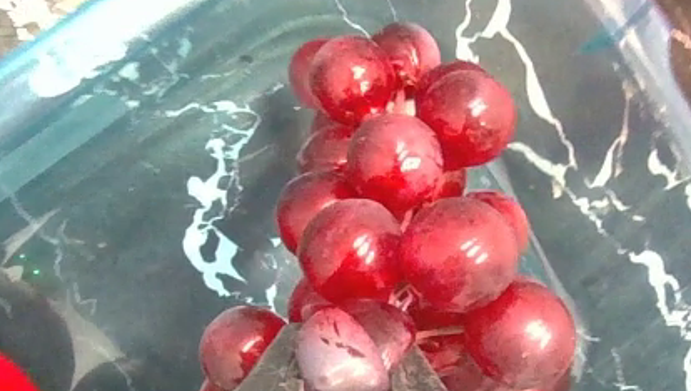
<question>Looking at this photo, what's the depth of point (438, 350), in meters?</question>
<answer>Somewhere near 0.146 m.</answer>
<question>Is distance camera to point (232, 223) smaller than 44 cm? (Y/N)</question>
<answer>Y.</answer>
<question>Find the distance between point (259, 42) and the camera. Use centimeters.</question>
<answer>It's roughly 24.5 cm from the lens.</answer>
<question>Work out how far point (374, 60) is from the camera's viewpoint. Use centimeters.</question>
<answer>Approximately 16.9 cm.</answer>
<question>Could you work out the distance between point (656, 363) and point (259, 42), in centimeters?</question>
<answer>They're about 21.2 cm apart.</answer>
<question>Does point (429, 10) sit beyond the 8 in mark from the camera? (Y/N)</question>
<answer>Y.</answer>
